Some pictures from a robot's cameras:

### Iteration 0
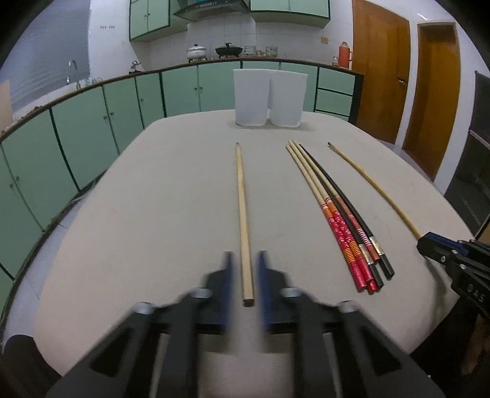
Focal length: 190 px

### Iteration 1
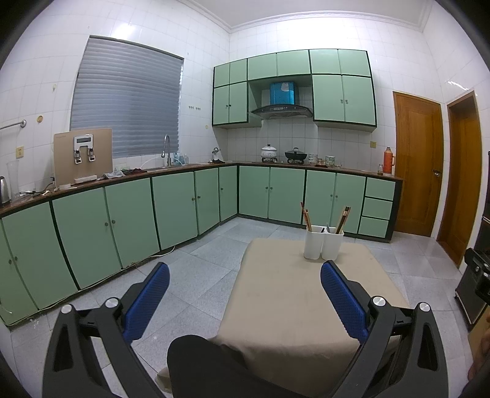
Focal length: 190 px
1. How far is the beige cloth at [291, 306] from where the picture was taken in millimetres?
466 millimetres.
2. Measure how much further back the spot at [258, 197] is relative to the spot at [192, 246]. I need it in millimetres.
664 millimetres.
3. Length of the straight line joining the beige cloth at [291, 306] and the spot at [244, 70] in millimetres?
2861 millimetres.
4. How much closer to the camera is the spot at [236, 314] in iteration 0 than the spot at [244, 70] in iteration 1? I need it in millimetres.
2093 millimetres.
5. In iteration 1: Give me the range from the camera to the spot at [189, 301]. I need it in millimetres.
1093 millimetres.
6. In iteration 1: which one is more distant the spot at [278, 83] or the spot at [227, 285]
The spot at [278, 83].
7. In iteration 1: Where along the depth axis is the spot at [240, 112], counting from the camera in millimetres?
2415 millimetres.
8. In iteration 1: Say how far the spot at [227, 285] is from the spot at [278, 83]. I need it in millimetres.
2531 millimetres.
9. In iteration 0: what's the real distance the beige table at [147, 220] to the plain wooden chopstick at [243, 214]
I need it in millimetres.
89 millimetres.
